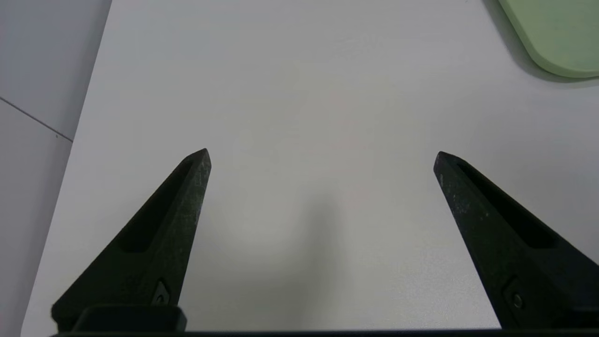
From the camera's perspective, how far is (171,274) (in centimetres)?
8.2

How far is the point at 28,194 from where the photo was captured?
25.1 centimetres

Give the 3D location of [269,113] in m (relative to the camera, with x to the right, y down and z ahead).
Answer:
(-0.027, -0.051, 0.272)

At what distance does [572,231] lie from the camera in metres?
0.20

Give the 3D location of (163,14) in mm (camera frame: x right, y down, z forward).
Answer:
(-161, -185, 355)

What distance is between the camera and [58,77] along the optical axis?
0.30m

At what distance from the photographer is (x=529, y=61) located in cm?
25.6

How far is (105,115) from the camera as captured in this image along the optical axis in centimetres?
30.0

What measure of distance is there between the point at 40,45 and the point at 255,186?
9.83 inches

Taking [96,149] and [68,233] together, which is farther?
[96,149]

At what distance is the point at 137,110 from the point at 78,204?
0.10 meters

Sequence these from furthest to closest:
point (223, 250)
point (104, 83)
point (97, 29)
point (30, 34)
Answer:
1. point (97, 29)
2. point (104, 83)
3. point (30, 34)
4. point (223, 250)

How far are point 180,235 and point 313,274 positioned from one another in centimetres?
13.8

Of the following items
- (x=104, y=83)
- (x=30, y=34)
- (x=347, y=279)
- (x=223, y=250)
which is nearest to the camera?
(x=347, y=279)

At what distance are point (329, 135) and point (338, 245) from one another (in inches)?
3.62

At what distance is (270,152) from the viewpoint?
0.835ft

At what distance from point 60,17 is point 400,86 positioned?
0.35 metres

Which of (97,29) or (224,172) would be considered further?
(97,29)

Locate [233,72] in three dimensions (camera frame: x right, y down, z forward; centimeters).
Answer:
(-6.5, -9.8, 29.9)

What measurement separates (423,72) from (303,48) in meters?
0.12

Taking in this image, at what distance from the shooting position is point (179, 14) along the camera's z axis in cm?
35.0

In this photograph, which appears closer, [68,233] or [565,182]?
[565,182]

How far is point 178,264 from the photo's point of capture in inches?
3.44
